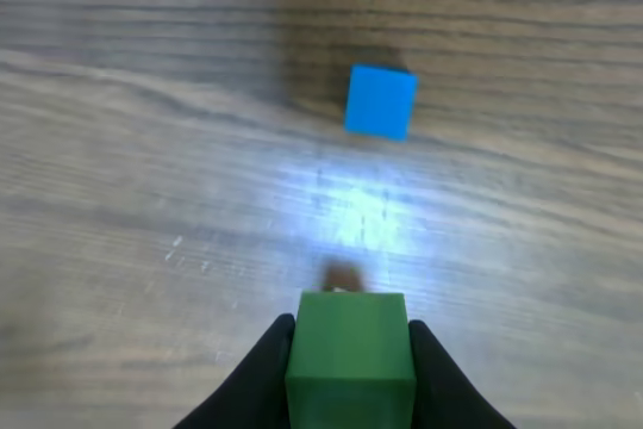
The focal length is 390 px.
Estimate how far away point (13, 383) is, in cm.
26.4
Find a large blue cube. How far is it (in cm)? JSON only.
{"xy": [382, 87], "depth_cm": 15.7}
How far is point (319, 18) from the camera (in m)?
0.172
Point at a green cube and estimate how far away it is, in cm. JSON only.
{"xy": [351, 375], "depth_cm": 7.3}
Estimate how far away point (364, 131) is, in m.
0.163
